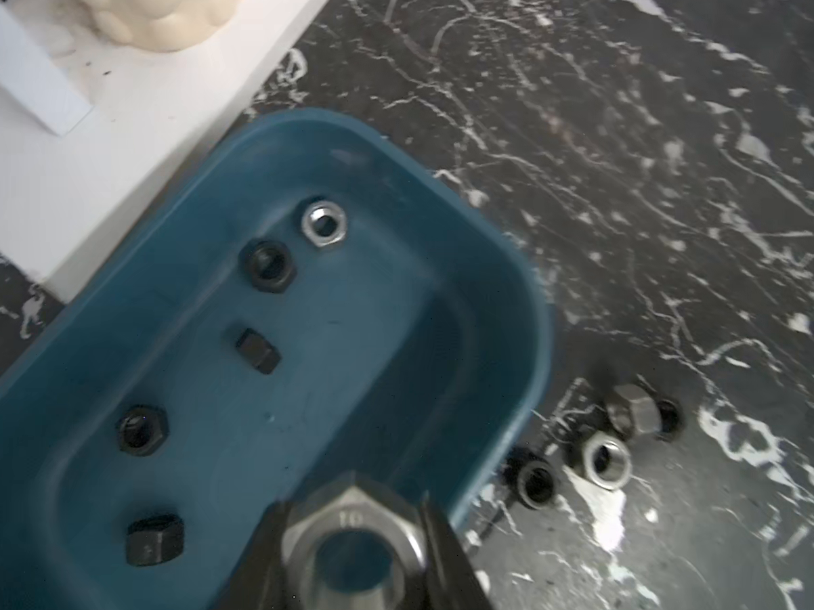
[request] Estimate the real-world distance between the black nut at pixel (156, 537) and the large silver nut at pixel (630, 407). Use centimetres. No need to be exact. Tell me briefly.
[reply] roughly 23 cm
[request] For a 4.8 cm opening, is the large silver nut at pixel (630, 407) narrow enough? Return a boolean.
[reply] True
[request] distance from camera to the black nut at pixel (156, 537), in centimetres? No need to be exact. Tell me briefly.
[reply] Maybe 20 cm.
